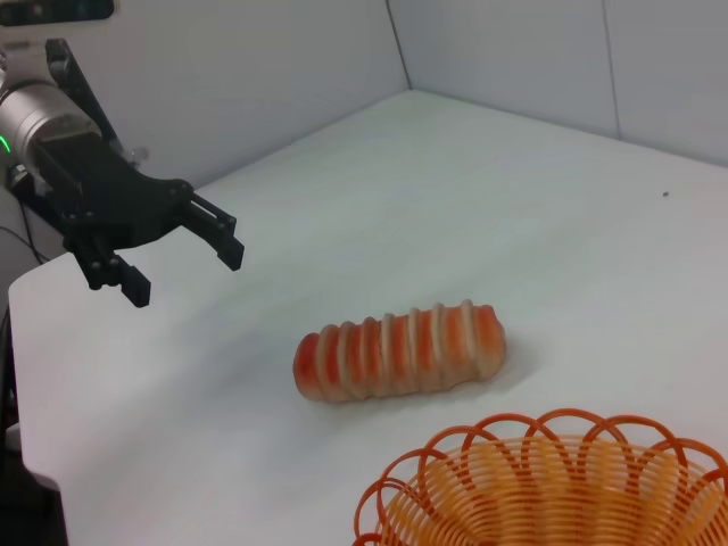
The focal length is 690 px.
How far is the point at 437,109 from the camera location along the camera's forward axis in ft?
2.935

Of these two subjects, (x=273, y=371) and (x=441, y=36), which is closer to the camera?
(x=273, y=371)

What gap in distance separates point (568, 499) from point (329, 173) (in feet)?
1.847

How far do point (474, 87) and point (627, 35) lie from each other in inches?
10.42

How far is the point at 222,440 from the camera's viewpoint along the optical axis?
47.8 cm

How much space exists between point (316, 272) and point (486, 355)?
244mm

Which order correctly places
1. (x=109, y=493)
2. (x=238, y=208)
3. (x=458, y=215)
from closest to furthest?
(x=109, y=493), (x=458, y=215), (x=238, y=208)

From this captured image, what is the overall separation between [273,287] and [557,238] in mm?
258

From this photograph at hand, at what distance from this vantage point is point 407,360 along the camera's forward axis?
0.435 meters

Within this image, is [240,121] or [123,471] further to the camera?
[240,121]

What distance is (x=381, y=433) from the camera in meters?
0.434

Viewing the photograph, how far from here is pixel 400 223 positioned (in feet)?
2.179

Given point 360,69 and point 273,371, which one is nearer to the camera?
point 273,371

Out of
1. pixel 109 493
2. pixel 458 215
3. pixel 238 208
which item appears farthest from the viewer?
pixel 238 208

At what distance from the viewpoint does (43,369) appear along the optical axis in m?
0.648

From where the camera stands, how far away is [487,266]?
1.817 ft

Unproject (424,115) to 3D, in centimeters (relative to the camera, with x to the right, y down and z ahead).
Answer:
(6.9, -20.7, 89.4)

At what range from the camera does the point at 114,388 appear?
58.0cm

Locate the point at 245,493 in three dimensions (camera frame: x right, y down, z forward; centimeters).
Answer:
(-7.8, 13.6, 43.0)

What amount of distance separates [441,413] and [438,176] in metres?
0.348

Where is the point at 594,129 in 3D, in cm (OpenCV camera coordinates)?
(22.2, -14.5, 69.3)

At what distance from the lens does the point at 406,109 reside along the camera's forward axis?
934 mm

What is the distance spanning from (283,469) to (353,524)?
73 mm
